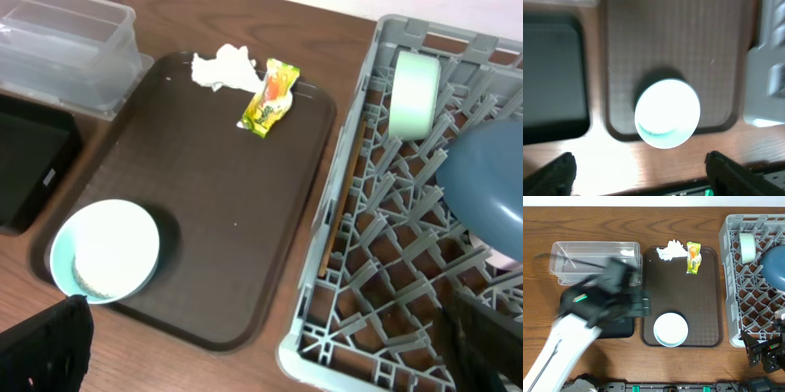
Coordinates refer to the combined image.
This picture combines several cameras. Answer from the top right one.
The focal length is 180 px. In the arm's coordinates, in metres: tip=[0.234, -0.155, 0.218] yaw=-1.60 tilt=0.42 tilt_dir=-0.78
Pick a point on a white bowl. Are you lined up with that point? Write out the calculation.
White bowl: at (667, 113)
Spot straight below the gripper: (601, 97)
Error right in the picture ≈ 0.124 m
Error up in the picture ≈ -0.034 m
Picture right, in the arm's axes = (cos(yaw), sin(yaw)) = (cos(-1.60), sin(-1.60)) = (-0.029, -1.000)
Picture up, in the arm's axes = (-sin(yaw), cos(yaw)) = (1.000, -0.029)
Move = error right × picture right + error up × picture up = 0.124 × (-0.029, -1.000) + (-0.034) × (1.000, -0.029) = (-0.038, -0.123) m
Goal = tip + move = (0.234, -0.155) + (-0.038, -0.123) = (0.196, -0.278) m
Length of the move = √((-0.038)² + (-0.123)²) = 0.129 m
Lined up (within 0.02 m)? 0.129 ≥ 0.02, so no
